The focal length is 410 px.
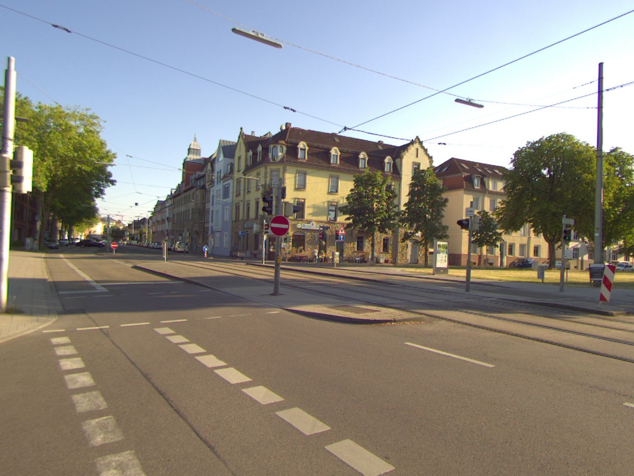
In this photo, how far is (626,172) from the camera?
170ft

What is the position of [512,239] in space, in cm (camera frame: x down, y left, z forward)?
(24, -3207, 6767)

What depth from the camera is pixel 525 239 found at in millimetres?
69074

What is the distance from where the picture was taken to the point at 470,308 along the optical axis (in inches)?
403

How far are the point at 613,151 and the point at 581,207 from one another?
46.3ft

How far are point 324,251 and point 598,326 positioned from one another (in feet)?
144

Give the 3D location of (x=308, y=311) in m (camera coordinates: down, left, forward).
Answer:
(1.49, 0.19, 8.63)

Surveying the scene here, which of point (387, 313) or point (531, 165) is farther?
point (531, 165)

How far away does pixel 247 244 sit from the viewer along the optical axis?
53.8 m

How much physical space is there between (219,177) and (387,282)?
173ft

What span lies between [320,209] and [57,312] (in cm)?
4445

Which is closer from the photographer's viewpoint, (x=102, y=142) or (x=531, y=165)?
(x=102, y=142)

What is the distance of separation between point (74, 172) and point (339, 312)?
51.6m

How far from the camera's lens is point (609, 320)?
30.4ft

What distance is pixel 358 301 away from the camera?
9.71 metres

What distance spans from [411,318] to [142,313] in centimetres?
535

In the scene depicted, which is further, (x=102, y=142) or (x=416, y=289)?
(x=102, y=142)

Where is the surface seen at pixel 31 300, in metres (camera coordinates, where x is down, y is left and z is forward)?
(1.35, 6.42, 9.01)

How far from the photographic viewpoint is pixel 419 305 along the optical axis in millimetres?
10198

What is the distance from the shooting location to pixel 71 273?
16208 mm

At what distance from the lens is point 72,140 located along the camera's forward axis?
45691 mm

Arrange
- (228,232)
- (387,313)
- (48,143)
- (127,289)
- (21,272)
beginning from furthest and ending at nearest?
1. (228,232)
2. (48,143)
3. (21,272)
4. (127,289)
5. (387,313)

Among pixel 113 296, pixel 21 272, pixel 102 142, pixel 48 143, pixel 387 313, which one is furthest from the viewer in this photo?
pixel 102 142
